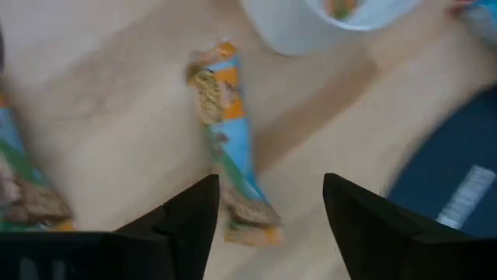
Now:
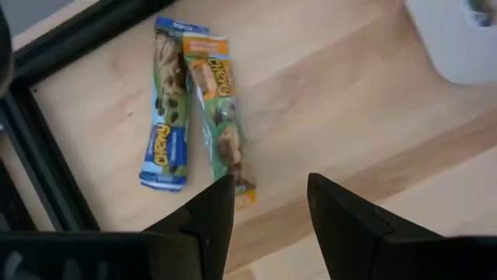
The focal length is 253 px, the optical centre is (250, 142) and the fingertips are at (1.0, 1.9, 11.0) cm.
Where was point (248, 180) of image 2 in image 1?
[51, 212]
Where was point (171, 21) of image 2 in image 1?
out of view
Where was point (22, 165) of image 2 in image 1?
out of view
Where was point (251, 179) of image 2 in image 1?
[60, 208]
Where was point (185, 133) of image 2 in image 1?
out of view
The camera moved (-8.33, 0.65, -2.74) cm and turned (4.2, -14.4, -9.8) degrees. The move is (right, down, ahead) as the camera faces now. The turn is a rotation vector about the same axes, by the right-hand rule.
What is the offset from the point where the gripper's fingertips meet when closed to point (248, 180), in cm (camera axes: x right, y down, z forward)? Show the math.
Same point in image 1: (51, 212)
Lens distortion: small
With the camera's turn undone = (51, 212) rotated by (-4.2, 14.4, 9.8) degrees = (127, 195)
Parallax in x = 127 − 248 = -121 px
Pixels from centre = 127 − 250 = -123 px
Depth = (focal length × move right − pixels from centre × move ahead) ÷ parallax = (253 × (-8.33) − (-123) × (-2.74)) ÷ (-121) = (-2107.49 − 337.02) ÷ (-121) = -2444.51 ÷ (-121) = 20.2 cm
Right of the camera = (x − centre x) × depth ÷ focal length = (248 − 250) × 20.2 ÷ 253 = -0.2 cm
Down from the camera = (y − centre y) × depth ÷ focal length = (180 − 142) × 20.2 ÷ 253 = 3.0 cm
From the fingertips = (right, down, depth) − fingertips = (-0.2, 3.0, 20.2) − (1.0, 1.9, 11.0) = (-1.2, 1.1, 9.2) cm
Between the fingers? no
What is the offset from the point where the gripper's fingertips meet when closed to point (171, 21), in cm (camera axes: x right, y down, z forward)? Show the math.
Same point in image 1: out of view, so can't triangulate
Depth by eye ≈ 19.5 cm
Right of the camera = (x − centre x) × depth ÷ focal length = (171 − 250) × 19.5 ÷ 253 = -6.1 cm
Down from the camera = (y − centre y) × depth ÷ focal length = (21 − 142) × 19.5 ÷ 253 = -9.3 cm
From the fingertips = (right, down, depth) − fingertips = (-6.1, -9.3, 19.5) − (1.0, 1.9, 11.0) = (-7.1, -11.2, 8.5) cm
Between the fingers? no
